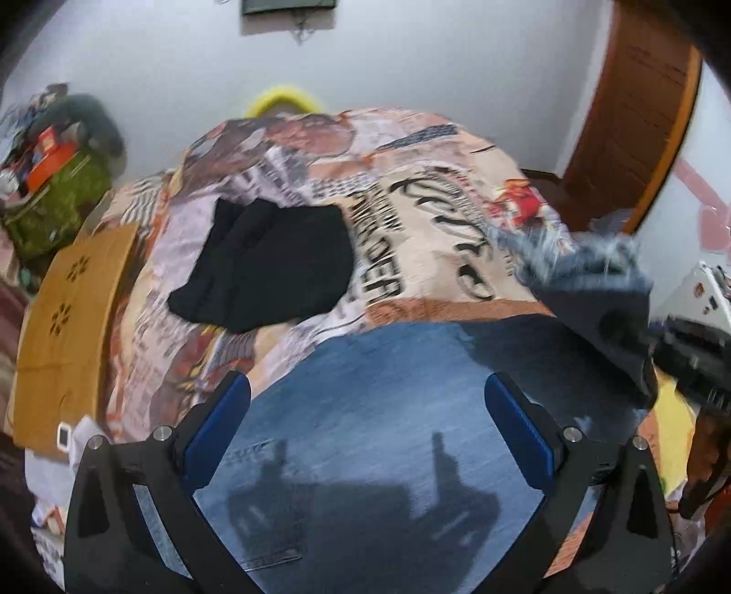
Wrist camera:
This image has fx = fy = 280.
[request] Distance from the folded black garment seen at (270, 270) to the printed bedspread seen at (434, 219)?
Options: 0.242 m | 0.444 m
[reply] 0.242 m
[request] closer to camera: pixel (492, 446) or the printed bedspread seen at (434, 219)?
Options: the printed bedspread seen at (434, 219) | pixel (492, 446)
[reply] pixel (492, 446)
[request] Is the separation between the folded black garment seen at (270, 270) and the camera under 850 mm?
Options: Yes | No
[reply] Yes
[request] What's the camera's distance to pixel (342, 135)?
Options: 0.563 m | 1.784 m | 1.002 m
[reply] 0.563 m
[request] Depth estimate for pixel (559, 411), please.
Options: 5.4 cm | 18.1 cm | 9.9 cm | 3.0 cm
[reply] 18.1 cm
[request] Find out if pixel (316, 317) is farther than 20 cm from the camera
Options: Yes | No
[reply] Yes
